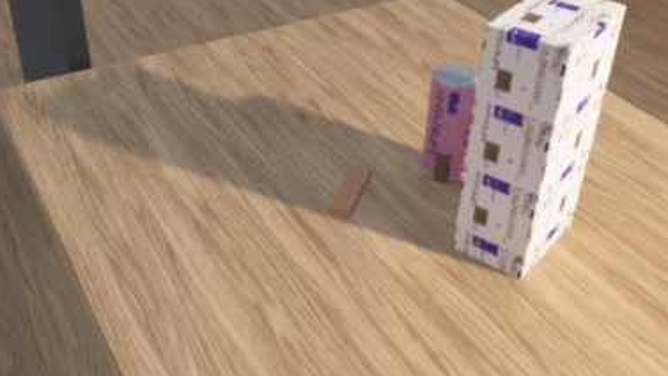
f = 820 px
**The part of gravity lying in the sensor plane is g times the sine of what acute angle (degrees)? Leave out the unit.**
54

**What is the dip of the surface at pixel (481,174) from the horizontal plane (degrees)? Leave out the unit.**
90

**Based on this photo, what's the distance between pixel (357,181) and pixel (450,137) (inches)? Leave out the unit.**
4.6

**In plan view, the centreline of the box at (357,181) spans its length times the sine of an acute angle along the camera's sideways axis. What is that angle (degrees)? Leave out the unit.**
17

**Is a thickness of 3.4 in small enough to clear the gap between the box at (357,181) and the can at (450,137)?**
Nope

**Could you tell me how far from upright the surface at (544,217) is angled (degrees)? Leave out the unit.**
0

